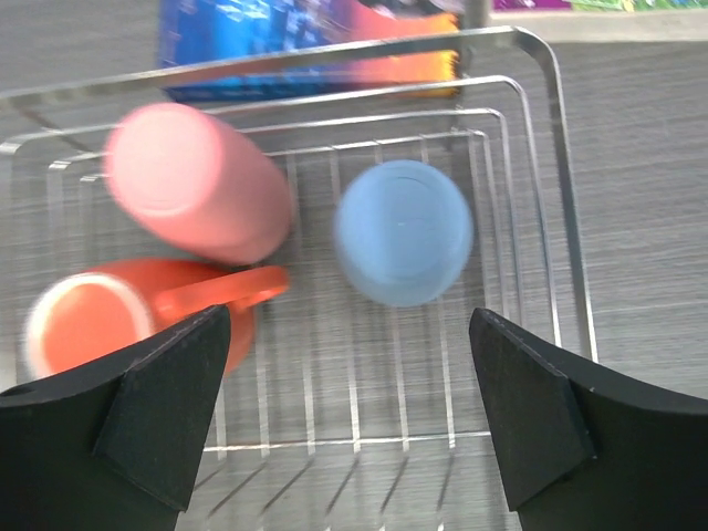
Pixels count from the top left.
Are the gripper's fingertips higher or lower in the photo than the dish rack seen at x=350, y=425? Higher
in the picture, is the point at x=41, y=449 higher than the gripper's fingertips No
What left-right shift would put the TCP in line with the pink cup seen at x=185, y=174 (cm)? Left: 7.0 centimeters
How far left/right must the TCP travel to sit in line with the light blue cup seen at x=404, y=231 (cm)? Right: 2.2 centimeters
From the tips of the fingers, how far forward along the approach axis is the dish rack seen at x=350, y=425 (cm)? 2.6 centimeters
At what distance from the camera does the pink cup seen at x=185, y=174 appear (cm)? 18.3 centimeters
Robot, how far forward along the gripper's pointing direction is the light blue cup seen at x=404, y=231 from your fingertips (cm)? 4.0 centimeters
